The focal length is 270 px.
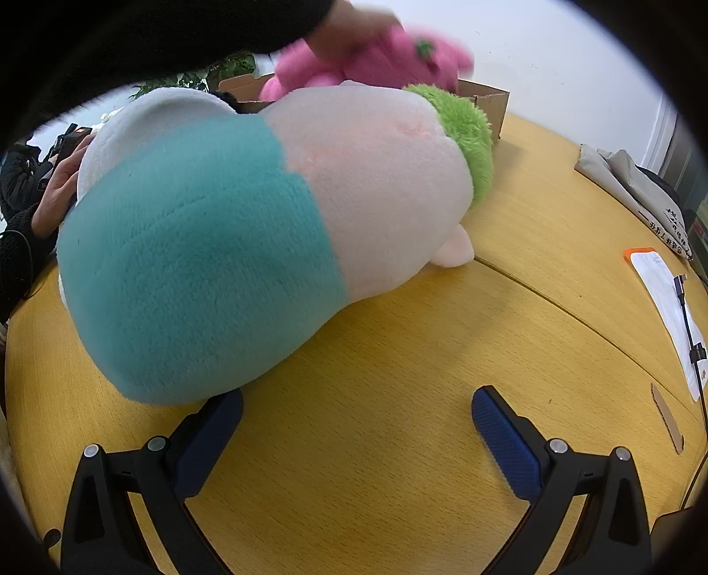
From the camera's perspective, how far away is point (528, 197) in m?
0.228

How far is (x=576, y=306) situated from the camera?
14.4 centimetres

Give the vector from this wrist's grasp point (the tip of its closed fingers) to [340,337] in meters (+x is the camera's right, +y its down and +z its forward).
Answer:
(-0.009, -0.021, 0.005)

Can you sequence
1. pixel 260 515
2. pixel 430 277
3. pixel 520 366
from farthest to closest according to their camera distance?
pixel 430 277, pixel 520 366, pixel 260 515

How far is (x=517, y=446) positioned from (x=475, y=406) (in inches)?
1.39

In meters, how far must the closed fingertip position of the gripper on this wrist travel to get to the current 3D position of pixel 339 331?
0.026

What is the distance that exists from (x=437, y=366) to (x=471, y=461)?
49mm

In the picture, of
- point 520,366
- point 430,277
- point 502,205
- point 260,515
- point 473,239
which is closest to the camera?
point 260,515

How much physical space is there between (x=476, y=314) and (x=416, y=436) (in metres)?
0.076

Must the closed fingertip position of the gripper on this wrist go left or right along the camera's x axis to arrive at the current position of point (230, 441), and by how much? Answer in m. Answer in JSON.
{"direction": "left", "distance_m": 0.058}

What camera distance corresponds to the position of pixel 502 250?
0.174m

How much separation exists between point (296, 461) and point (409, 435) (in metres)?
0.049

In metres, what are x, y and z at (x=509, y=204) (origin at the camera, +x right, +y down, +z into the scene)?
(0.144, -0.095, 0.214)

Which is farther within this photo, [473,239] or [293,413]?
[473,239]

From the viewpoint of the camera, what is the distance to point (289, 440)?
104 mm

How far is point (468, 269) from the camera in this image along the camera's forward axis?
0.162 metres

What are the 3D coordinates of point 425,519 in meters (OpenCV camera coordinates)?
(0.028, 0.087, 0.083)

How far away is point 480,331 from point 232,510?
0.494ft

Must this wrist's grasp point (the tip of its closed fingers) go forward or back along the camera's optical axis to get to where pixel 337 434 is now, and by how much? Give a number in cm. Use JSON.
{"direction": "back", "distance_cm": 2.3}

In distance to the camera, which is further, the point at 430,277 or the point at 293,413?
the point at 430,277

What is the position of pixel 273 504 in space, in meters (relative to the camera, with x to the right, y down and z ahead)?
(-0.034, 0.082, 0.087)

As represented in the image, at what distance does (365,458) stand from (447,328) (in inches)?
3.02

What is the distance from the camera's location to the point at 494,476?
0.091 m

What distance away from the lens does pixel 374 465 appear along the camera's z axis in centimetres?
9.8

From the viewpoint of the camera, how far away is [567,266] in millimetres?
168

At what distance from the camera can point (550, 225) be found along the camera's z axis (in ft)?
0.653

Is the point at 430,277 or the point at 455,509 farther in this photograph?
the point at 430,277
